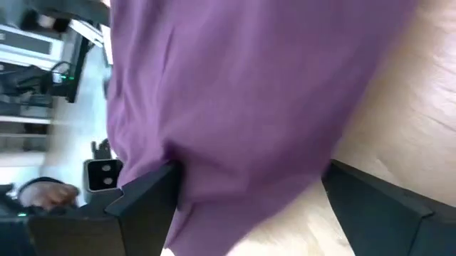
If we only count the gripper's forward direction, how far is the cloth at pixel (235, 93) from the fingertips in cm?
0.6 cm

what correction lines the end effector up with the cloth at pixel (235, 93)? horizontal and vertical
I need it in cm.
0.8 cm to the left, 3.4 cm up

